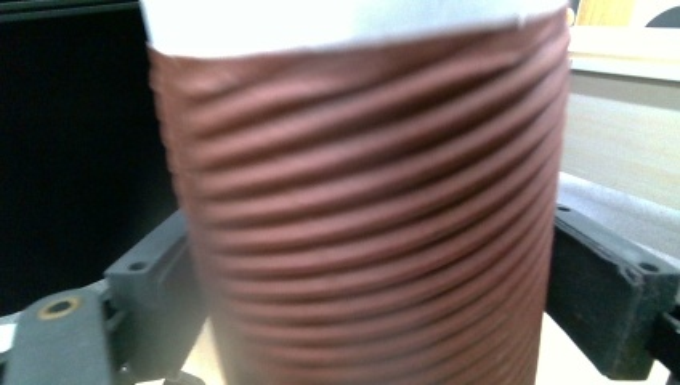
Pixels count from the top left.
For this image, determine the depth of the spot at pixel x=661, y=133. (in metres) Roughly 1.207 metres.
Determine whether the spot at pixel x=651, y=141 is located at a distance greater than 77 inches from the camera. Nope.
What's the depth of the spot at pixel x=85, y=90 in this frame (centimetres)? 98.9 centimetres from the camera.
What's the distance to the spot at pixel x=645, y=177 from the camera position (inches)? It's about 50.8 inches away.
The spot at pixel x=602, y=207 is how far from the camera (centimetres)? Looks like 164.7 centimetres.
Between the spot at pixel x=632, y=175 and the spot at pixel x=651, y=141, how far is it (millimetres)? I'd say 145 millimetres.
